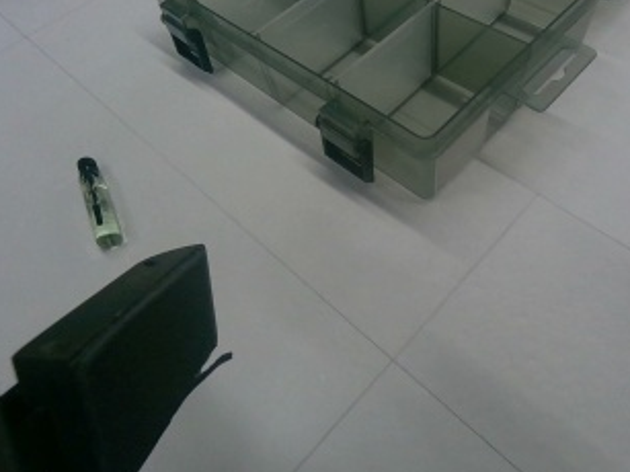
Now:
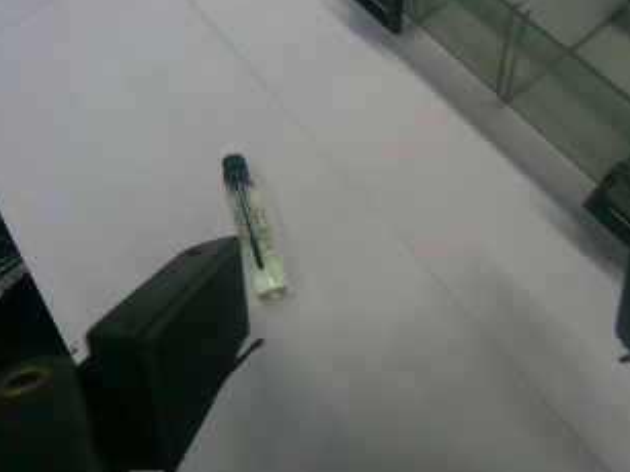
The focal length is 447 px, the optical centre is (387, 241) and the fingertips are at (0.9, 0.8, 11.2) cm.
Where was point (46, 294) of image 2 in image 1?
out of view
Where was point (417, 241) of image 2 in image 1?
[219, 196]
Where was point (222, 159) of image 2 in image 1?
[77, 161]
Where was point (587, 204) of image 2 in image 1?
[325, 151]
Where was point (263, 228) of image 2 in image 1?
[104, 200]
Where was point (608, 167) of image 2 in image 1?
[316, 116]
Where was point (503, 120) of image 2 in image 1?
[281, 115]
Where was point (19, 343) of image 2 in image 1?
out of view
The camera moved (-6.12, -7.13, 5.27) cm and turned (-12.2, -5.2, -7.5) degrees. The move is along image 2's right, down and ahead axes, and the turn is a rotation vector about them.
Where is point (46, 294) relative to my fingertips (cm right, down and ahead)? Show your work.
Match in image 1: out of view, so can't triangulate
Depth by eye ≈ 15.3 cm
Right of the camera = (x - centre x) · depth / focal length = (46 - 387) · 15.3 / 447 = -11.7 cm
Down from the camera = (y - centre y) · depth / focal length = (294 - 241) · 15.3 / 447 = 1.8 cm
Offset = (right, down, depth) - fingertips = (-11.7, 1.8, 15.3) - (0.9, 0.8, 11.2) = (-12.6, 1.0, 4.1) cm
Would the fingertips close on that exact spot? no
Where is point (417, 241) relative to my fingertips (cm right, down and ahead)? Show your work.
Match in image 1: (219, 196)
Lens distortion: small
With the camera's turn undone = (219, 196) rotated by (12.2, 5.2, 7.5) degrees = (270, 79)
Shift in y = 79 - 241 = -162 px
Pixels from centre = 79 - 241 = -162 px
Depth = (focal length · move down - pixels from centre · move ahead) / shift = (447 · (-7.13) - (-162) · 5.27) / (-162) = (-3187.11 - (-853.74)) / (-162) = -2333.37 / (-162) = 14.4 cm
Right of the camera = (x - centre x) · depth / focal length = (417 - 387) · 14.4 / 447 = 1.0 cm
Down from the camera = (y - centre y) · depth / focal length = (241 - 241) · 14.4 / 447 = 0.0 cm
Offset = (right, down, depth) - fingertips = (1.0, 0.0, 14.4) - (0.9, 0.8, 11.2) = (0.1, -0.8, 3.2) cm
Would the fingertips close on that exact spot? no
